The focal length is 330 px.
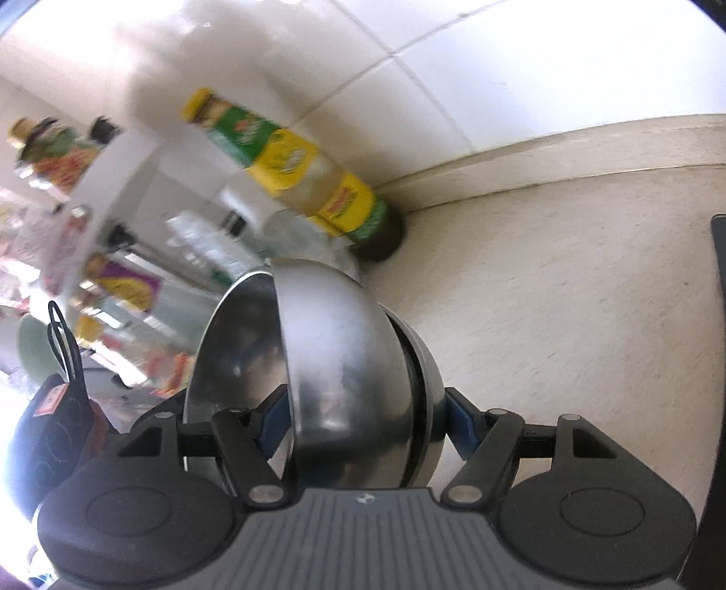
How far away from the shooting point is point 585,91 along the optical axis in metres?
0.17

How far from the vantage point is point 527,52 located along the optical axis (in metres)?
0.17

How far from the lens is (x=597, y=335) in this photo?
188 mm

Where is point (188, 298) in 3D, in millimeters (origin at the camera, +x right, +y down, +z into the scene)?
(-164, -16, 286)

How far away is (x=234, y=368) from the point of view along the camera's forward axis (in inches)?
6.68

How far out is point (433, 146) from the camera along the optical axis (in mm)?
298

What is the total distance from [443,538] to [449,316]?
25.4 centimetres

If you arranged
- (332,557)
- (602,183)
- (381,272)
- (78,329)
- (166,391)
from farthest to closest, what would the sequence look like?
(381,272), (166,391), (78,329), (602,183), (332,557)

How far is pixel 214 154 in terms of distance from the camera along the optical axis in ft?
1.33

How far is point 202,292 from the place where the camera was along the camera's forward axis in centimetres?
30.4

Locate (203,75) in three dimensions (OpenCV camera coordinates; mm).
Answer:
(-173, -257, 264)

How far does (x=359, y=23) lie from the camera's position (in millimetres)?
186

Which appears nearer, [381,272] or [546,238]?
[546,238]

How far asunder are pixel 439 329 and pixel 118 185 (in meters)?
0.31

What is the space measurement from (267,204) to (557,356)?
1.181 ft

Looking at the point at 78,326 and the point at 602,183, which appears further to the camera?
the point at 78,326

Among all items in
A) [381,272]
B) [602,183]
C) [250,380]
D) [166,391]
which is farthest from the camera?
[381,272]

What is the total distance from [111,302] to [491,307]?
0.36 metres

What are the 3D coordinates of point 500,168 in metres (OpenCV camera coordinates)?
(0.125, -0.135, 0.273)

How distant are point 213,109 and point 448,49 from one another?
0.670ft

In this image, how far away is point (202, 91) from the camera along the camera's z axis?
22.7 centimetres

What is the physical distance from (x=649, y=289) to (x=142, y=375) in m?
0.46

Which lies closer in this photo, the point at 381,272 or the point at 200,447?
the point at 200,447
